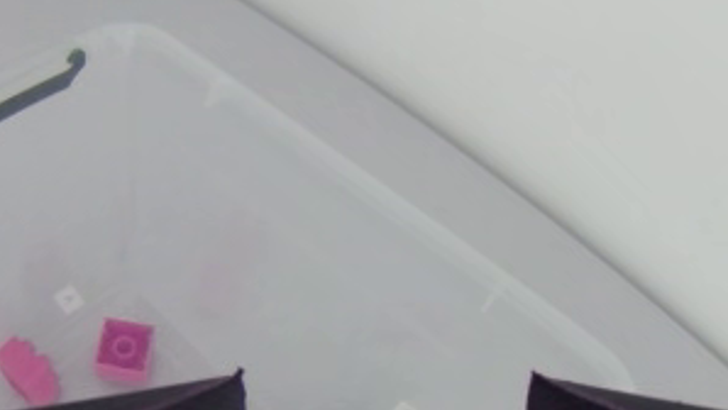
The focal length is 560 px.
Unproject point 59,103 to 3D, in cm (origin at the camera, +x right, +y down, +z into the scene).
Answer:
(-14.3, -5.0, 23.1)

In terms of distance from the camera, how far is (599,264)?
1.600ft

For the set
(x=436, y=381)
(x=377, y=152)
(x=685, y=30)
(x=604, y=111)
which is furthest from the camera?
(x=377, y=152)

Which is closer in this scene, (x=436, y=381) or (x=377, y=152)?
(x=436, y=381)

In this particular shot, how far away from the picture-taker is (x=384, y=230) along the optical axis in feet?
0.691

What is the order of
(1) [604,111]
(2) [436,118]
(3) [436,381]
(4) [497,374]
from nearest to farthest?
(4) [497,374] → (3) [436,381] → (1) [604,111] → (2) [436,118]

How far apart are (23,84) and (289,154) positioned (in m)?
0.128

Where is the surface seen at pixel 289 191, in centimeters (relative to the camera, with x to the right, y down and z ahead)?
(-3.1, -0.6, 22.8)

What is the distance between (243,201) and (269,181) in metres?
0.021

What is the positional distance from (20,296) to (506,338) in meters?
0.300

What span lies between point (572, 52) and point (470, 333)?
32.6 centimetres

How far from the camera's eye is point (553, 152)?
496 mm

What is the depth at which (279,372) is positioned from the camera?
311 mm

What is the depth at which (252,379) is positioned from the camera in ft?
1.052

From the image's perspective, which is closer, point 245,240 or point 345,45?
point 245,240

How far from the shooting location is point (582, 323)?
0.430 m

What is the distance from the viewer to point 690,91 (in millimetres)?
391

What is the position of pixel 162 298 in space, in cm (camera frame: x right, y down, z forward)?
(-13.0, 5.9, 33.9)

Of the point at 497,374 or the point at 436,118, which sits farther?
the point at 436,118

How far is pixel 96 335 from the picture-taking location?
1.021 feet

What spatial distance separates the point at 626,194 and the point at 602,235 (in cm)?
5.3

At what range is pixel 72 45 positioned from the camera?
0.228 metres

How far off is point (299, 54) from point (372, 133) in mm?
136
